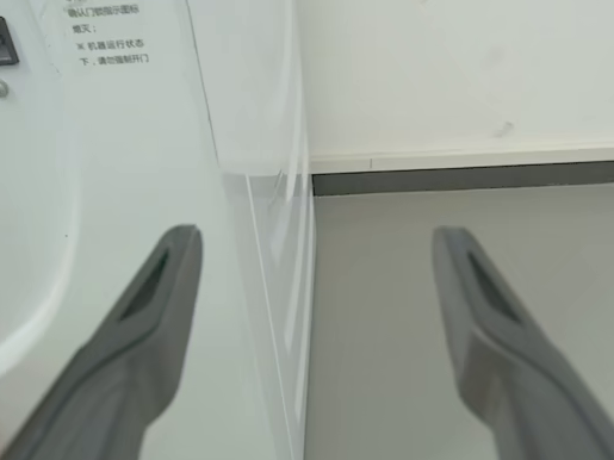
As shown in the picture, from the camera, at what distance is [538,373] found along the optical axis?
0.259ft

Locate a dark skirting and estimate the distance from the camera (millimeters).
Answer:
(525, 174), 938 millimeters

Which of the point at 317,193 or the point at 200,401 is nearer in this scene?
the point at 200,401

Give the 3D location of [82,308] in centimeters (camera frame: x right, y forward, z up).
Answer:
(-12.7, 33.1, -4.4)

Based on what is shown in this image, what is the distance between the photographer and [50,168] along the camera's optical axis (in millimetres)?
299

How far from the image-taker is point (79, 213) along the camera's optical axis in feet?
0.962

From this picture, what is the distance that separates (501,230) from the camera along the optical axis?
88.0 cm

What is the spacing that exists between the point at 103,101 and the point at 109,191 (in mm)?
48

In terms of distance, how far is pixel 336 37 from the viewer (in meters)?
0.842

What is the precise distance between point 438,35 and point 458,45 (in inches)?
1.35

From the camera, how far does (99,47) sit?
0.789 ft

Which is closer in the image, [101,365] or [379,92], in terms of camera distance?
[101,365]

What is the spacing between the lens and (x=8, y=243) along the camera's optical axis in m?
0.336

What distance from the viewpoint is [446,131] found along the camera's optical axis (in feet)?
2.998

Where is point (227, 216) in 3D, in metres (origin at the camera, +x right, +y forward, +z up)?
(-0.041, 0.295, 0.007)

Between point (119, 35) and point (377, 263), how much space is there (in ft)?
2.136

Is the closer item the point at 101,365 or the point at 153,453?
the point at 101,365

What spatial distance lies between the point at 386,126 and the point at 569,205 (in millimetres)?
311
